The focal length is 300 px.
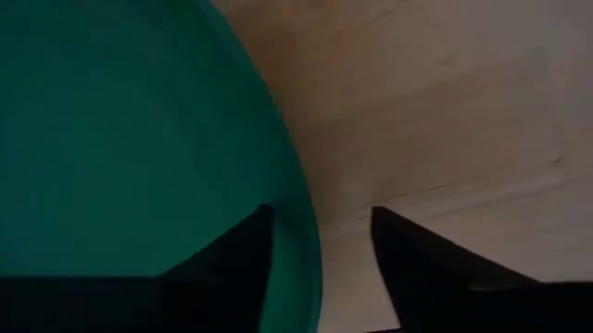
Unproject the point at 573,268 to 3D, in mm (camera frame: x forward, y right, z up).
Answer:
(115, 106, -39)

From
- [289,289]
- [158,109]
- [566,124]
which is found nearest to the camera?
[566,124]

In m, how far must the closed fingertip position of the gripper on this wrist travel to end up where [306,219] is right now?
0.02

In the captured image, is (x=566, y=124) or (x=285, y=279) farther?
(x=285, y=279)

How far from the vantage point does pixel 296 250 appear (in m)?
0.13

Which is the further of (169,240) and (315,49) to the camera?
(169,240)

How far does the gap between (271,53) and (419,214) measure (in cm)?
8.3

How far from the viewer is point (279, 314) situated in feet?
0.49

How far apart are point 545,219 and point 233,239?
11.2 cm

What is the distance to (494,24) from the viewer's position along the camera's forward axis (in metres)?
0.09

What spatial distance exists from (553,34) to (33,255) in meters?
0.25

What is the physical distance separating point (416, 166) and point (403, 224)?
0.105ft

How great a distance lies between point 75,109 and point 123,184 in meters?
0.04

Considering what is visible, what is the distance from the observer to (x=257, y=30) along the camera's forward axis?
0.10m

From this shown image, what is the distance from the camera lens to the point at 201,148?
12.1 cm

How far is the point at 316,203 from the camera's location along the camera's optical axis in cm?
12.7

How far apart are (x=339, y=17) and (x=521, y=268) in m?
0.12

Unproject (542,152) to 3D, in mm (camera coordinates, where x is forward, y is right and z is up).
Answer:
(99, 81, 6)

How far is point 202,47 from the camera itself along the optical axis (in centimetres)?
10.4

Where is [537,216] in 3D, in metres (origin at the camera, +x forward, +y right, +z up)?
(0.109, 0.088, -0.018)

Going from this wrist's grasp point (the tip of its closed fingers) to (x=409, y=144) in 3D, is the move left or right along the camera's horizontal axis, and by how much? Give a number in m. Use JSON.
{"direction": "right", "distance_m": 0.030}

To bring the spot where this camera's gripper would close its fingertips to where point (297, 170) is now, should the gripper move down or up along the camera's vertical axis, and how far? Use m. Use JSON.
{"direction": "up", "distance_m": 0.018}

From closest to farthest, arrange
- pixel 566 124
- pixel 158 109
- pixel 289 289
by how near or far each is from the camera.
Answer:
pixel 566 124 < pixel 158 109 < pixel 289 289

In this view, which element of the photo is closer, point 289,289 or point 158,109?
point 158,109

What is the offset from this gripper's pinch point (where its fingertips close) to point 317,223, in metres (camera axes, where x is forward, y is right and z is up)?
(0.022, -0.002, -0.005)

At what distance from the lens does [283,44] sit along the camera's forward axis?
0.333 feet

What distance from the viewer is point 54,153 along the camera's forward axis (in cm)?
13.7
